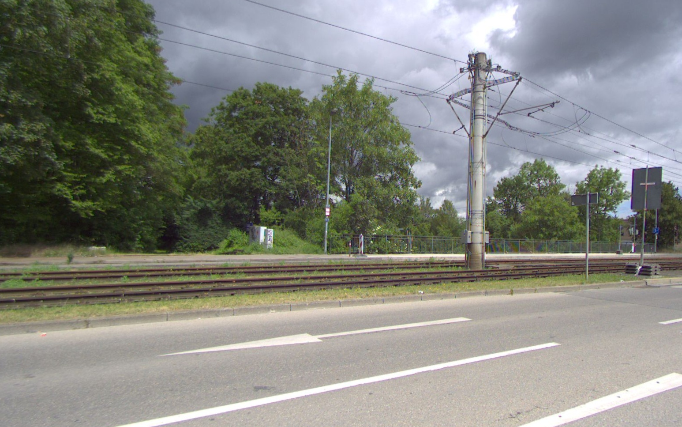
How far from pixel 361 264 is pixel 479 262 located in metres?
4.84

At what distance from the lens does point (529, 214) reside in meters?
46.7

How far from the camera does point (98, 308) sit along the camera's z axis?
23.4 feet

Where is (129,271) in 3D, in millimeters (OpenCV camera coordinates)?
(-6342, 1687, 13466)

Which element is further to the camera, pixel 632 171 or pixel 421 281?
pixel 632 171

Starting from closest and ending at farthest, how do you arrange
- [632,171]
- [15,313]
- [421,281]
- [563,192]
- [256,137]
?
[15,313] < [421,281] < [632,171] < [256,137] < [563,192]

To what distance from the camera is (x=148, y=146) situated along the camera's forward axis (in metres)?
24.9

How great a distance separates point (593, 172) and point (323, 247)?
126 ft

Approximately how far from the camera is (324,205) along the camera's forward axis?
3075 cm

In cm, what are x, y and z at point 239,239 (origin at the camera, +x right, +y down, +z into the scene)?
(-662, 164, 2883)

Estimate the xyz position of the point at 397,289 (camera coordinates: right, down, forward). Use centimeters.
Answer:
(129, 167, 978)

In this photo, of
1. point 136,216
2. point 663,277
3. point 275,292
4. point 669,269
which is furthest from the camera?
point 136,216

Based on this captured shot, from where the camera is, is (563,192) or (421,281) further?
(563,192)

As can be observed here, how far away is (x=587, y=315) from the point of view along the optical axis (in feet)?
25.2

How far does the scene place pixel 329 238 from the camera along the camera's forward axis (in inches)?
1026

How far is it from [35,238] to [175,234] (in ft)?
44.3

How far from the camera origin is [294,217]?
3155 centimetres

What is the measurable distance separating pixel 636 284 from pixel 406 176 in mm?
21532

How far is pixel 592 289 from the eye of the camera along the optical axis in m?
11.7

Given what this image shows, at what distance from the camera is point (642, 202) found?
15829mm

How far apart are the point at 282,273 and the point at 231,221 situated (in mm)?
23942

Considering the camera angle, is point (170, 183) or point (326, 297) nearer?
point (326, 297)

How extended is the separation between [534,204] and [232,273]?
42.4 m
